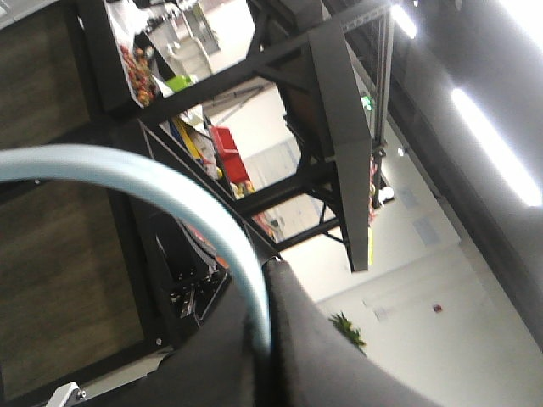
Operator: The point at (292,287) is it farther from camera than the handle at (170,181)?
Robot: Yes
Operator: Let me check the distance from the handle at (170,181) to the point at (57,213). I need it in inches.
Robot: 54.9
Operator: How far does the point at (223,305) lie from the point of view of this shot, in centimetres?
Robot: 9.8
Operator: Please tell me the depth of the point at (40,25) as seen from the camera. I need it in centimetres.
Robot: 160.4
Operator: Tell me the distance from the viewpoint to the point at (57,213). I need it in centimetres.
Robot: 132.0
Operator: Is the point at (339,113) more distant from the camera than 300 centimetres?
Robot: No
